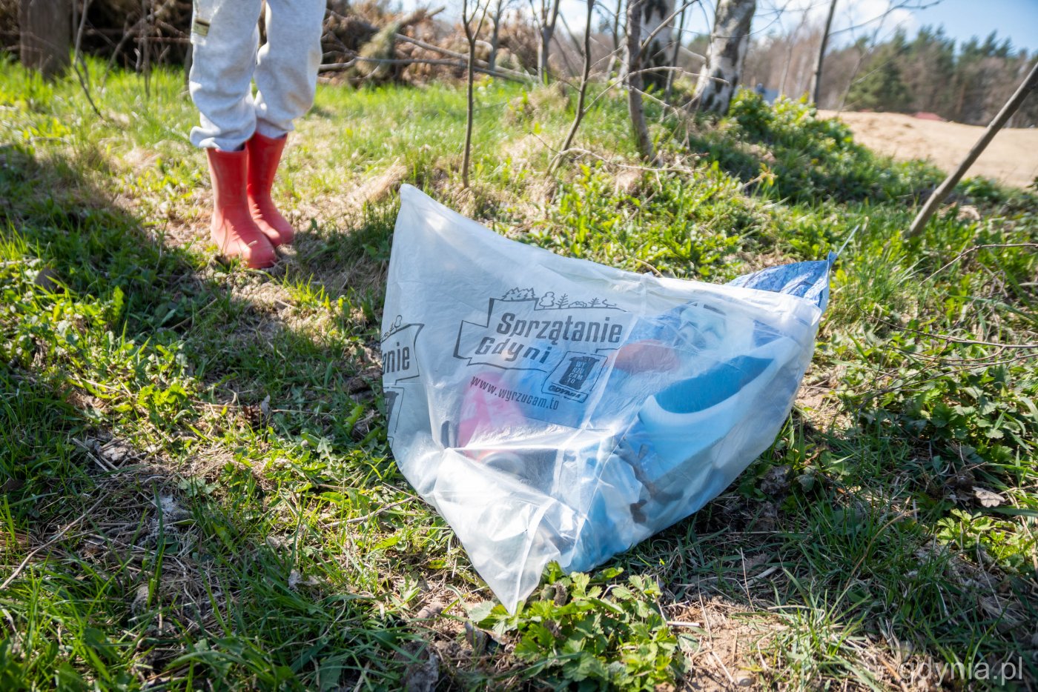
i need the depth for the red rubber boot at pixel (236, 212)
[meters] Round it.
1.5 m

